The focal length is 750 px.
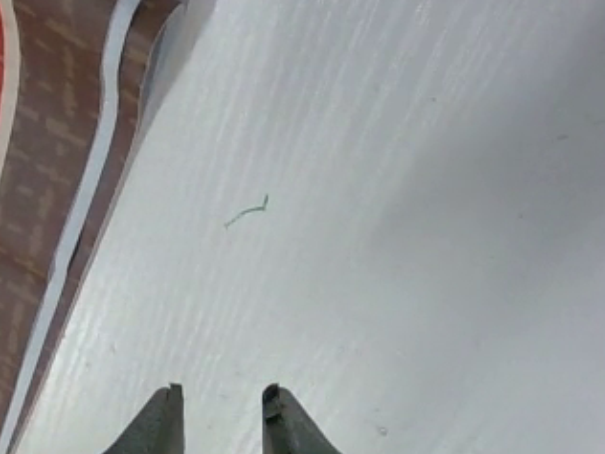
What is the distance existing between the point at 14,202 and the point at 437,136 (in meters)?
0.121

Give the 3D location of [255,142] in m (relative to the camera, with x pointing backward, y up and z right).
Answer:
(-0.189, 0.021, -0.012)

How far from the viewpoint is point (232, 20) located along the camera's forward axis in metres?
0.175

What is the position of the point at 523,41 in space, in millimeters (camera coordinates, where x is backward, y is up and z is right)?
(-163, 38, 45)

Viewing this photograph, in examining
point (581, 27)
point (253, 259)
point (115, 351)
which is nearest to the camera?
point (581, 27)

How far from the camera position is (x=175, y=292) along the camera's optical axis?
221 millimetres

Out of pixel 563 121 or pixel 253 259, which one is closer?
pixel 563 121

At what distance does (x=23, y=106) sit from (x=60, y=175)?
0.021 m

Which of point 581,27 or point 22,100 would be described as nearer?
point 581,27

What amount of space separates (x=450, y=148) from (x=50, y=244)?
4.64 inches

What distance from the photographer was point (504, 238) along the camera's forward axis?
187 mm

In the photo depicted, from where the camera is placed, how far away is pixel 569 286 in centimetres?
19.0

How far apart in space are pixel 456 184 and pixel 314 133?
36 millimetres

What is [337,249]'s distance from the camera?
0.656ft

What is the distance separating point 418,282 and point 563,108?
0.057 m

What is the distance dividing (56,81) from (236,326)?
0.086 meters

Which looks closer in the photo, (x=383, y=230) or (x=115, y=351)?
(x=383, y=230)

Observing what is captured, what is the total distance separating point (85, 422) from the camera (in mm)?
266

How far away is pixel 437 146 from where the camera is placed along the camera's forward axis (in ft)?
0.587

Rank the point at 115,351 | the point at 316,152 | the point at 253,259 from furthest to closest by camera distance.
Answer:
1. the point at 115,351
2. the point at 253,259
3. the point at 316,152

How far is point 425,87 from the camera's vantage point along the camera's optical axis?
0.173 m

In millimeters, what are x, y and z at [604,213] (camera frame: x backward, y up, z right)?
(-178, 3, 68)

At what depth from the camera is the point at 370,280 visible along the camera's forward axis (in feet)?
0.666
